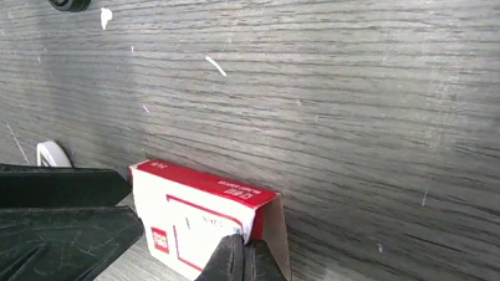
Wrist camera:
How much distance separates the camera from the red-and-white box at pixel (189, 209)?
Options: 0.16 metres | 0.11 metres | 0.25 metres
0.16 metres
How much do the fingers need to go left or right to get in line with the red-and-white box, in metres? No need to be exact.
left 0.02 metres
